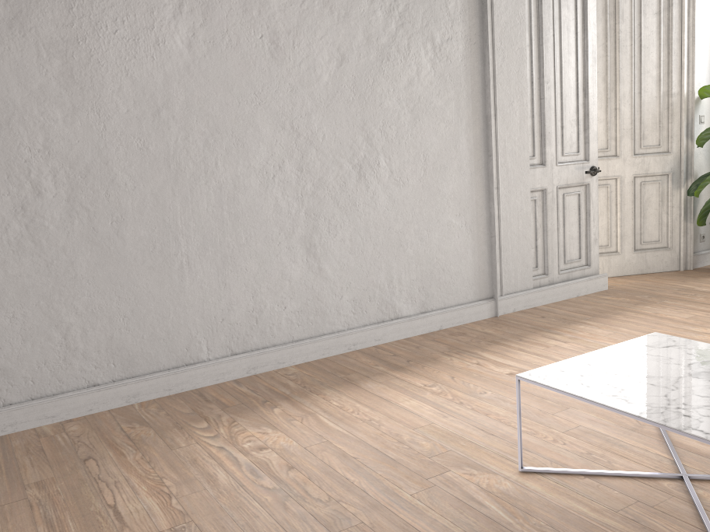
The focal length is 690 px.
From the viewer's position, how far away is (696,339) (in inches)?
166

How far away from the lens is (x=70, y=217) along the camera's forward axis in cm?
352

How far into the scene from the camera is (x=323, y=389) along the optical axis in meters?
3.79

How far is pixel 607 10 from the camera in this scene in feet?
19.1

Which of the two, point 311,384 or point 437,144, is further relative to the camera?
point 437,144

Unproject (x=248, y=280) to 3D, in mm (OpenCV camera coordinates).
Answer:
(-625, 84, 4068)

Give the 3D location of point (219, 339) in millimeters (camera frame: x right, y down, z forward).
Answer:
(-787, 426, 4010)

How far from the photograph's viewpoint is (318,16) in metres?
4.12

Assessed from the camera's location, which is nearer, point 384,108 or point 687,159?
point 384,108

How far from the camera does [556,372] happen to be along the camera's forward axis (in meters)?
2.63

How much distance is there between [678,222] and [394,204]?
10.2ft

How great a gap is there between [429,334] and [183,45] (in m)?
2.41

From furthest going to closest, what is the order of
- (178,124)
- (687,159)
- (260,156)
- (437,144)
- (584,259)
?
(687,159), (584,259), (437,144), (260,156), (178,124)

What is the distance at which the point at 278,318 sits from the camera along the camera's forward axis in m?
4.19

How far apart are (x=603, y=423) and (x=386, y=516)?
1204 mm

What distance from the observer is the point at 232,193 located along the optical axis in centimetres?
396

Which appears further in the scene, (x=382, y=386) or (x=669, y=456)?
(x=382, y=386)

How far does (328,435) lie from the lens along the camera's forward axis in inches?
125

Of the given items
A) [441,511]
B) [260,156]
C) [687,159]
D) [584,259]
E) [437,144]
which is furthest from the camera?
[687,159]

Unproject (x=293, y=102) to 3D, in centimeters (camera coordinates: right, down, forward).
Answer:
(-37, -97, 409)

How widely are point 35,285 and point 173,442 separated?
3.54ft

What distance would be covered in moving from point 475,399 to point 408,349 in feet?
3.21

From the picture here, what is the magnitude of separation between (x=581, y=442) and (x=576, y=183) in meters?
3.01
